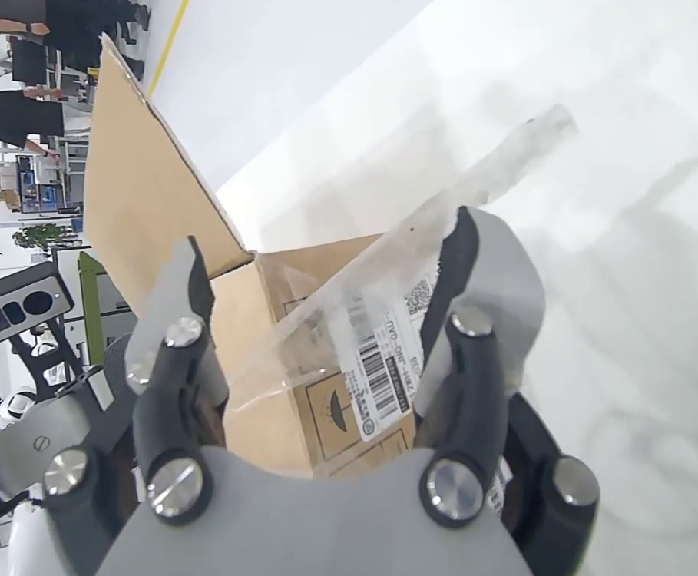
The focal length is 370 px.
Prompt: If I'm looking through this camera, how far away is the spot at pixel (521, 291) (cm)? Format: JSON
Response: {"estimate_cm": 8.5}

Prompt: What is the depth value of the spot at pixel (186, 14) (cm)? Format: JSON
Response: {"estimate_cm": 212.1}

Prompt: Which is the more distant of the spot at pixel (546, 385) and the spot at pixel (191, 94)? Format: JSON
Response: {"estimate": "spot at pixel (191, 94)"}

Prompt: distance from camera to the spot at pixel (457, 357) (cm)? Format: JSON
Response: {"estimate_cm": 7.9}

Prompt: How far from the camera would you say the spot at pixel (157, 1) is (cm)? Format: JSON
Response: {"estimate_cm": 253.6}

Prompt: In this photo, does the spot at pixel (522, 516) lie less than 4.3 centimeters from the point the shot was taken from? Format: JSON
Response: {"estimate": false}

